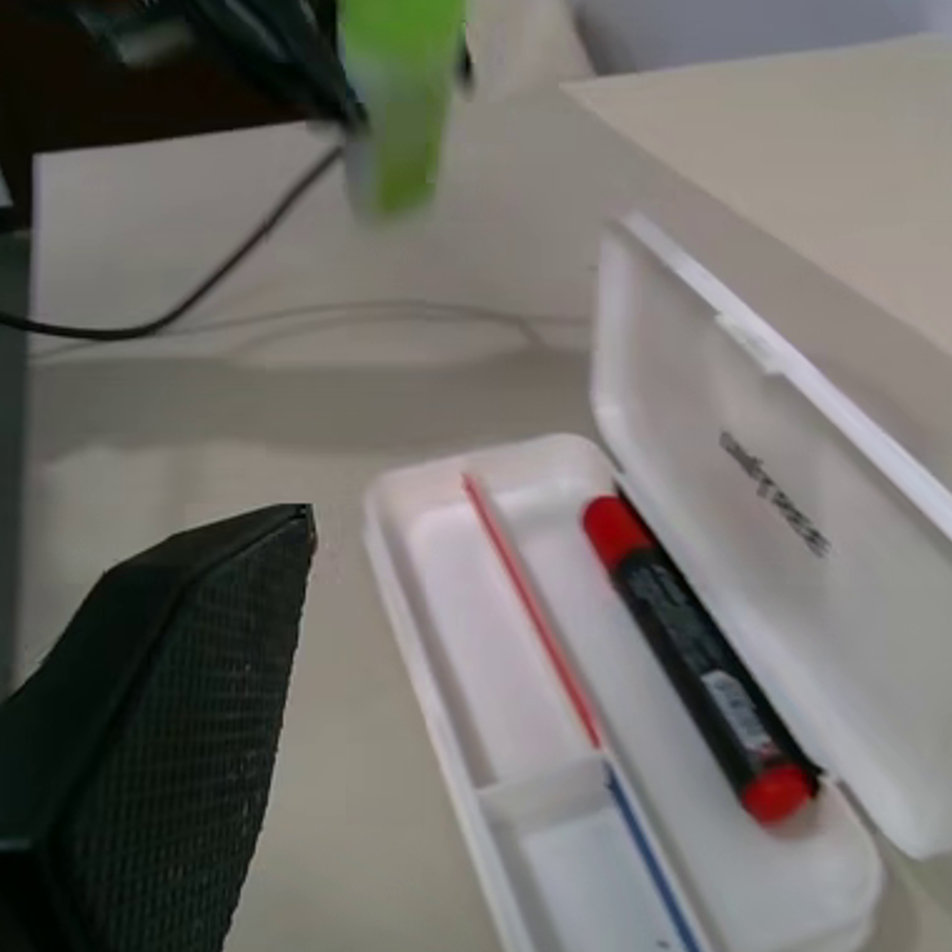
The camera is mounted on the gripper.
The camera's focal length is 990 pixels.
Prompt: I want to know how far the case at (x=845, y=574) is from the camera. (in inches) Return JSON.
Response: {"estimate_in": 10}

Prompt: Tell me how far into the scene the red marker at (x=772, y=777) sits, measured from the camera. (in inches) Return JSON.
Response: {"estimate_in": 9}

